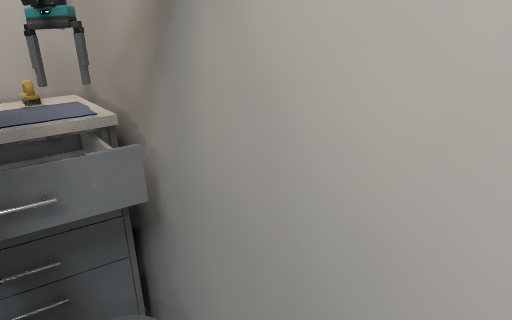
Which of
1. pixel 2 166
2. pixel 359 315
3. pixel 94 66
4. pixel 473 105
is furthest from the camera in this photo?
pixel 94 66

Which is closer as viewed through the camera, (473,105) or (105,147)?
(473,105)

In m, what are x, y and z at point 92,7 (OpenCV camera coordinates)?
(-0.532, -0.496, 1.342)

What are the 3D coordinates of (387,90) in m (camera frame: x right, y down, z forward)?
(0.135, -0.072, 0.425)

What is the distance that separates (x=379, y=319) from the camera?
0.507m

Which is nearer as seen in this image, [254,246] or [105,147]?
[254,246]

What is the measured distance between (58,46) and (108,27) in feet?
1.620

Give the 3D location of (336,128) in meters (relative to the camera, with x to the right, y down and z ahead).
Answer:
(0.098, -0.038, 0.500)

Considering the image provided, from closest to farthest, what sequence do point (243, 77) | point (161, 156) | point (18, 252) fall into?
1. point (243, 77)
2. point (161, 156)
3. point (18, 252)

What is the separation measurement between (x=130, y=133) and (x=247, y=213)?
0.679 meters

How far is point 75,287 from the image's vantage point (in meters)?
1.255

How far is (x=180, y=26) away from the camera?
810 mm

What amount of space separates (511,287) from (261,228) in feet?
1.344

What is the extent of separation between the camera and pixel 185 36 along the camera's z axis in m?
0.801

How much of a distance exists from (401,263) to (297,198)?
0.603 ft

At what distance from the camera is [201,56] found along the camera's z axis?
762 mm

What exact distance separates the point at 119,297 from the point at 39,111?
643 mm

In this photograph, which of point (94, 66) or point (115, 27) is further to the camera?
point (94, 66)

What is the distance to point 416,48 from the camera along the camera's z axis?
38.7 centimetres

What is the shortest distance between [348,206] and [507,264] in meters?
0.189

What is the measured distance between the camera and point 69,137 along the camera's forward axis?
1354mm

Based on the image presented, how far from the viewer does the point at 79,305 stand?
1.274 m

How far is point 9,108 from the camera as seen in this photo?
4.599 ft
